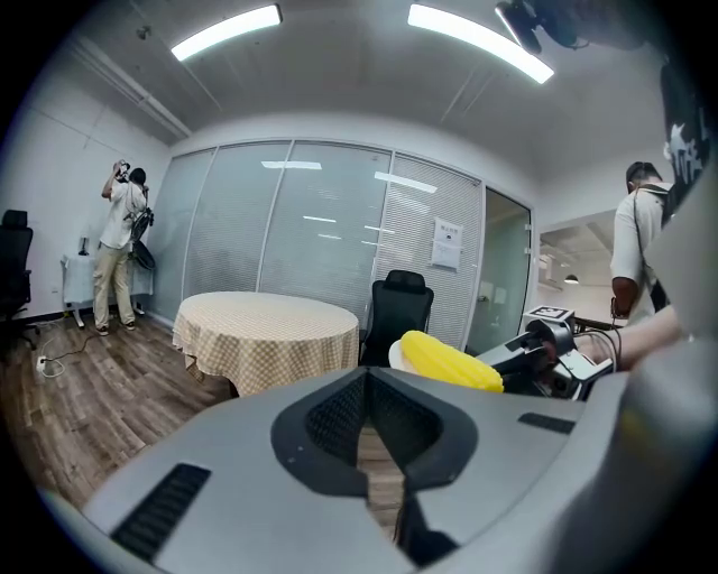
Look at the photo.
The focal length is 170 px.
> Give the pixel coordinates of any table.
(266, 333)
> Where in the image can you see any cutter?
The camera can't see the cutter from here.
